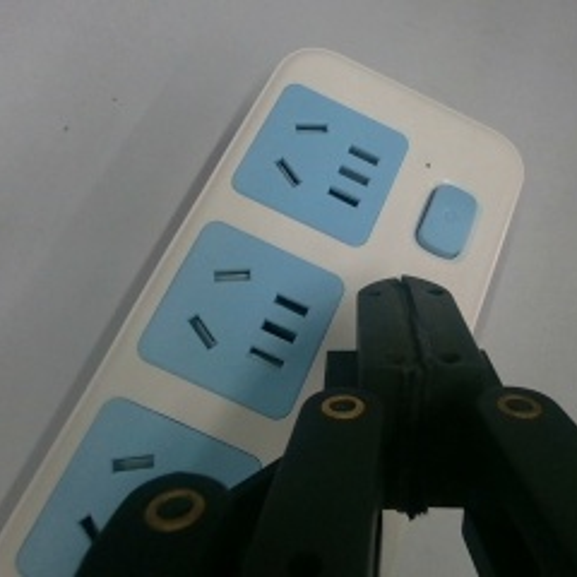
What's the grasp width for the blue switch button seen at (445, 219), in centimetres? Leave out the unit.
1.2
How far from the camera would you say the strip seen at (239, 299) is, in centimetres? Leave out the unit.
11.4
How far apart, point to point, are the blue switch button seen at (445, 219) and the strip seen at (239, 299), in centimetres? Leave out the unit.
5.3
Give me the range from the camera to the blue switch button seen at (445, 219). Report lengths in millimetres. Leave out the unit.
127
